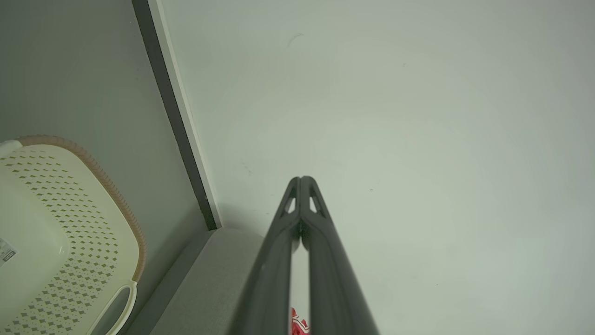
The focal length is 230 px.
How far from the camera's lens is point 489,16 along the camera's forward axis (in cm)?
25.8
